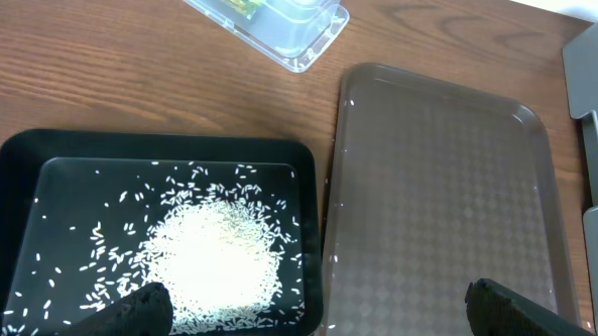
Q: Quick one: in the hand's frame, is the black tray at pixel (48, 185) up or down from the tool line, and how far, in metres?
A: down: 0.064 metres
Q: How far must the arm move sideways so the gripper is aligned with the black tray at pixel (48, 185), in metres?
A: left: 0.251 metres
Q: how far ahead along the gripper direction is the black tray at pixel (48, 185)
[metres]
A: 0.199 metres
